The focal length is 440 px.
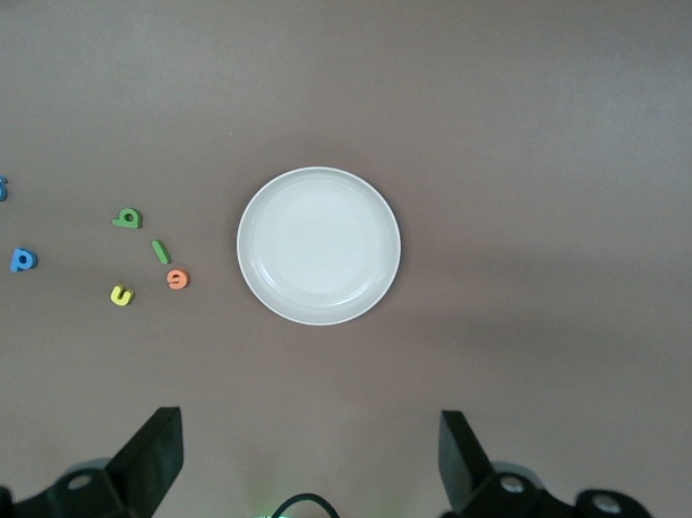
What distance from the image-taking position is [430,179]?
53.4 centimetres

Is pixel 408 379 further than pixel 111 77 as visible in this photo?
Yes

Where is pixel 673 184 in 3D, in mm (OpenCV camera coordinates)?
(398, -90, 530)

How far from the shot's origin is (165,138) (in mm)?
528

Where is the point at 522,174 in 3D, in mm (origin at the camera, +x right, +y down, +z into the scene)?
(214, -102, 531)

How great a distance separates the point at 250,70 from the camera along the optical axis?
1.664 feet

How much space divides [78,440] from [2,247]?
0.299 metres

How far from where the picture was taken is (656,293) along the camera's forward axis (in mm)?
564

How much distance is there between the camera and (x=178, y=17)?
0.496m

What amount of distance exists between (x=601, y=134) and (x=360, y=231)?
12.14 inches

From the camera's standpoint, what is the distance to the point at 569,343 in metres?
0.584

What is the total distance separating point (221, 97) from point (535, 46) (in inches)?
14.39

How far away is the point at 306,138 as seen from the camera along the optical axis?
52.5 cm

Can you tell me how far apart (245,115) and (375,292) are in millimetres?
268

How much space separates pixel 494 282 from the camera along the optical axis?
22.24 inches

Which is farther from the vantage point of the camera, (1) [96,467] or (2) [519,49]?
(2) [519,49]

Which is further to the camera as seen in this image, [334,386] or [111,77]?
[334,386]
